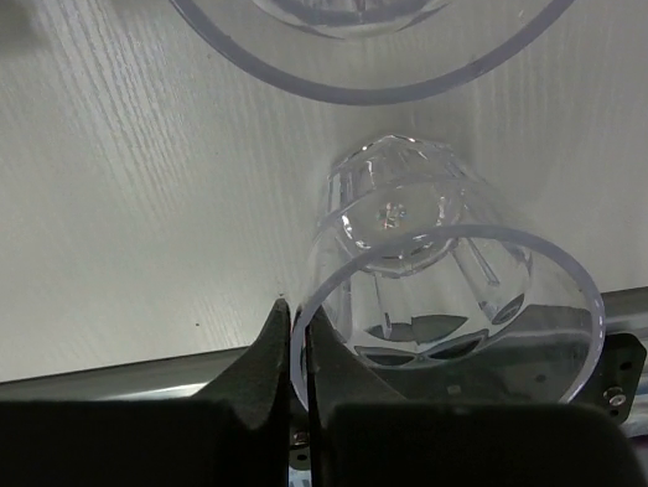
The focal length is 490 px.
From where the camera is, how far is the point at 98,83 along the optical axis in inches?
6.69

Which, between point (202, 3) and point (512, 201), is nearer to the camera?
point (202, 3)

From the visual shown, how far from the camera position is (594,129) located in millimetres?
193

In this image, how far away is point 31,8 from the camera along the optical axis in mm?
155

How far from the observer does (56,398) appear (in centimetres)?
26.3

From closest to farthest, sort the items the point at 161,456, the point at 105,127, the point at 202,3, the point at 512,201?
the point at 161,456 → the point at 202,3 → the point at 105,127 → the point at 512,201

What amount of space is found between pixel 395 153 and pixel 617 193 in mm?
100

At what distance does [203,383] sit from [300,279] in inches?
3.44

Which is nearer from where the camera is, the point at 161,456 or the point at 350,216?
the point at 161,456

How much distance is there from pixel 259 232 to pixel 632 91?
156 mm

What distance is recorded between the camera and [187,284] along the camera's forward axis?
0.223m

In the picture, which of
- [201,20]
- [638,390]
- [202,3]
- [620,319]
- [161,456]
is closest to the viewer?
[161,456]

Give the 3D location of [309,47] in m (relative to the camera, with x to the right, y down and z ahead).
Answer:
(-0.005, -0.068, 0.169)

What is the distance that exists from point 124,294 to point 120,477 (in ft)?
0.691

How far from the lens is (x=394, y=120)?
0.186 meters

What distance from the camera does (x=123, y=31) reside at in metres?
0.161

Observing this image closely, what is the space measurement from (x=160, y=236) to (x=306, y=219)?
0.064m

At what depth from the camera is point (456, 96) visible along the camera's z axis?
18.2cm

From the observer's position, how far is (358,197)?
0.645ft

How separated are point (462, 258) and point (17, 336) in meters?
0.217

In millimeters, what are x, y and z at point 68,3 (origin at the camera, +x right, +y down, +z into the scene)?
(-84, -80, 155)

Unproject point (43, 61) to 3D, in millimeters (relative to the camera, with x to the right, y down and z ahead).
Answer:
(-98, -64, 164)
